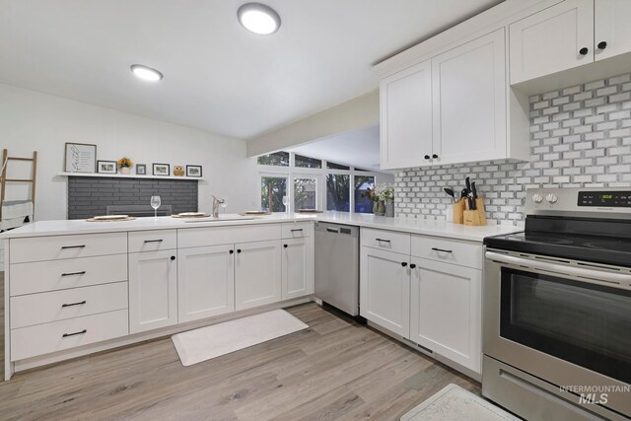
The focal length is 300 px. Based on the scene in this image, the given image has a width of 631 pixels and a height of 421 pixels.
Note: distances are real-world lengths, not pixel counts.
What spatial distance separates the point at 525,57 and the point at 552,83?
0.23 meters

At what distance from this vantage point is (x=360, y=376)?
185 cm

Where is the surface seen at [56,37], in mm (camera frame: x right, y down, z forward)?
(-2437, -1624, 2785)

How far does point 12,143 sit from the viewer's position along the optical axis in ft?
13.9

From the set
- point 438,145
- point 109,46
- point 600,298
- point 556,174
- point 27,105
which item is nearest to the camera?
point 600,298

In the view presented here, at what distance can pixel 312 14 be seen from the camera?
208 cm

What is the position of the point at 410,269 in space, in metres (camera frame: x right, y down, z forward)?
(0.66, 0.41, 2.05)

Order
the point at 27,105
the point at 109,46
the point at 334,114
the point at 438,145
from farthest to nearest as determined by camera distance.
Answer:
the point at 27,105, the point at 334,114, the point at 109,46, the point at 438,145

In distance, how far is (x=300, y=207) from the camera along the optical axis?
23.9 ft

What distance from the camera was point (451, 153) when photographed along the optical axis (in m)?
2.12

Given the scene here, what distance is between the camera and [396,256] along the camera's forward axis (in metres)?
2.16

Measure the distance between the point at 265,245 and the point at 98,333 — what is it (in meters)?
1.38

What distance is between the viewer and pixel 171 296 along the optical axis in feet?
7.62

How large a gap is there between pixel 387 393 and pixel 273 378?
689 millimetres

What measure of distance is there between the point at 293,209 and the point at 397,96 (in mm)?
4937

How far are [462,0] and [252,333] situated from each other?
108 inches

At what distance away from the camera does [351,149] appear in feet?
19.6

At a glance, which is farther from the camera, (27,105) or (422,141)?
(27,105)

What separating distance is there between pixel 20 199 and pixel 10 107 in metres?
1.31

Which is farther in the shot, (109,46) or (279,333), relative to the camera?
(109,46)

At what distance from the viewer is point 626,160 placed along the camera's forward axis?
5.23ft

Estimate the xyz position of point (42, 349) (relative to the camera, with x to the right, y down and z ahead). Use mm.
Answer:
(-1759, 897, 1908)
